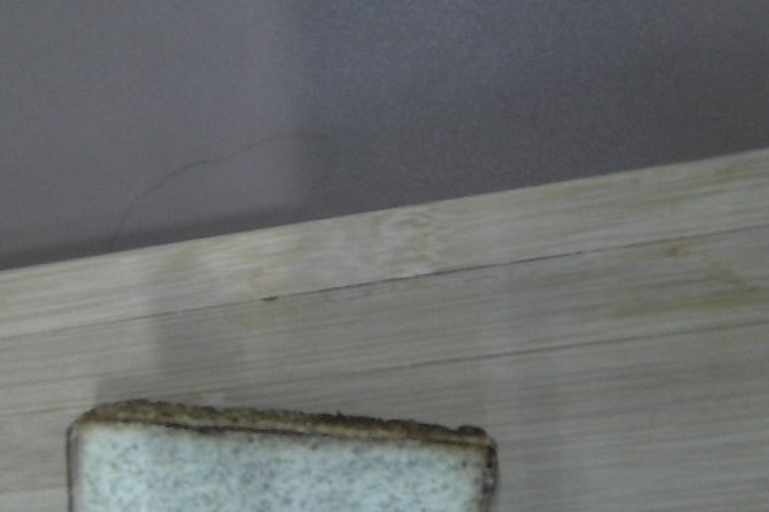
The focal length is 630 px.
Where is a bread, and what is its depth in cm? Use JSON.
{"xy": [193, 496], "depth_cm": 15.9}
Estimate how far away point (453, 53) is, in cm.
17.9
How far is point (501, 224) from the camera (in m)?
0.16
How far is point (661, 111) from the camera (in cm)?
16.9
